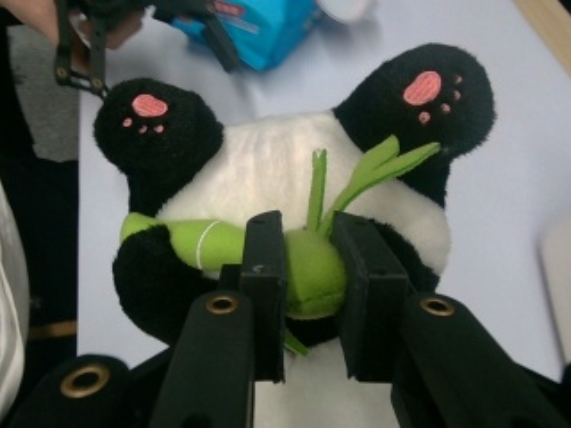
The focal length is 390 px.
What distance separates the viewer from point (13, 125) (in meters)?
0.497

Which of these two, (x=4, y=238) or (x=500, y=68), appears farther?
(x=500, y=68)

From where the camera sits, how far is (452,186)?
34.8cm

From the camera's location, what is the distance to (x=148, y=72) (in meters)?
0.381

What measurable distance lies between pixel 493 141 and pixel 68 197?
433mm

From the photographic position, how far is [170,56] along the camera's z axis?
1.293 ft

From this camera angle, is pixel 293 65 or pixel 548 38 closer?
pixel 293 65

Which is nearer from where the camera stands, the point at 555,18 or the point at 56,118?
the point at 555,18

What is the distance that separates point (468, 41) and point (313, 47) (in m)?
0.179

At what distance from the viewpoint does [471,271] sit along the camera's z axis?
0.310 meters

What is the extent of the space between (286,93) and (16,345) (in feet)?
1.078

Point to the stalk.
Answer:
(309,268)

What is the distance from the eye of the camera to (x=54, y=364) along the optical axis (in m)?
0.339

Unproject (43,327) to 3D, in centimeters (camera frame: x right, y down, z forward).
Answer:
(-22.6, 10.6, 35.0)

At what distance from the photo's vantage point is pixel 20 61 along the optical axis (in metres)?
1.281

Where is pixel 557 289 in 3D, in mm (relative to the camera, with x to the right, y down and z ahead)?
(198, 55, 290)

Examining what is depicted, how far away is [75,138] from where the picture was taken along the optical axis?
3.808 feet

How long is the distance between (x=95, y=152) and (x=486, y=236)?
34.0 centimetres
